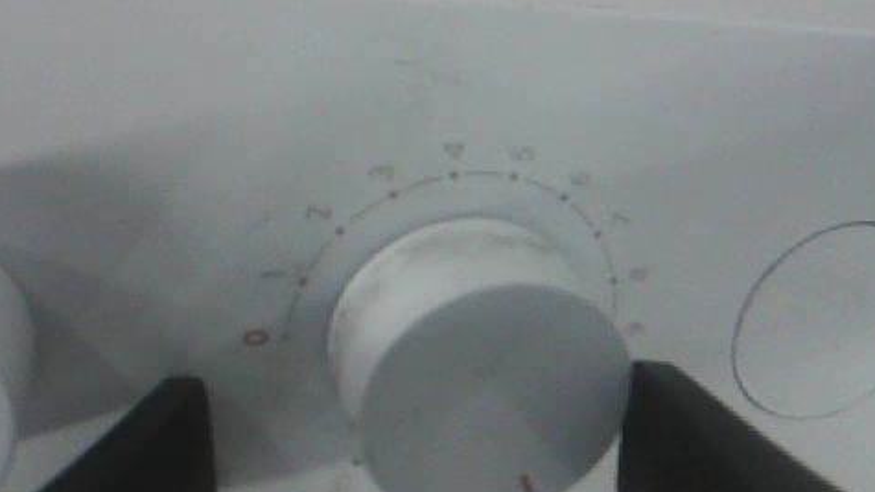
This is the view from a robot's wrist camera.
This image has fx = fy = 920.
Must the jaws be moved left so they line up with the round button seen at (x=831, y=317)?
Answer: no
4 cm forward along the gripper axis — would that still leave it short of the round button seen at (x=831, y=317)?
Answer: no
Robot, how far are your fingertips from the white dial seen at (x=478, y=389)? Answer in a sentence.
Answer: The Euclidean distance from the gripper fingertips to the white dial seen at (x=478, y=389) is 15 mm.
